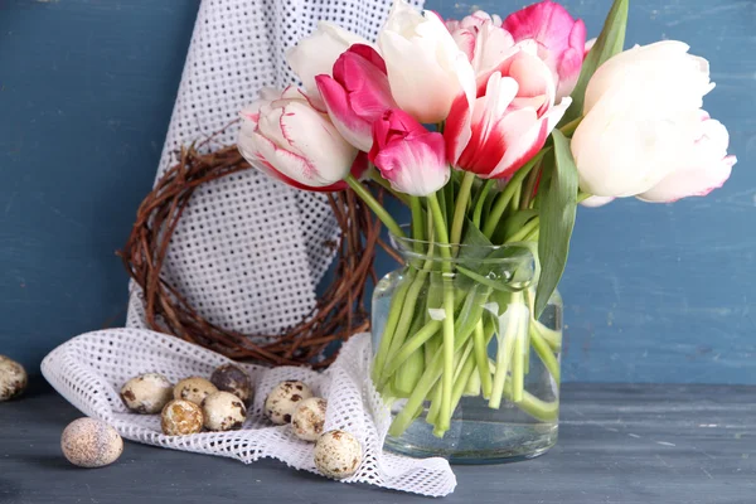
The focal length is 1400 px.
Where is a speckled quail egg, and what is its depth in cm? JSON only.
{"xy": [91, 444], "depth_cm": 78.8}
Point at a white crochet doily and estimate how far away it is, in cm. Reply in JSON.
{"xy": [257, 439], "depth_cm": 82.1}
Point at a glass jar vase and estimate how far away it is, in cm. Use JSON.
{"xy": [468, 353], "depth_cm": 79.8}
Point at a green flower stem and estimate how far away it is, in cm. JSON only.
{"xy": [446, 318], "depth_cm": 78.7}
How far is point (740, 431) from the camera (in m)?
0.887
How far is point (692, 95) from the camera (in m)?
0.738
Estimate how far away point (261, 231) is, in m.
0.968
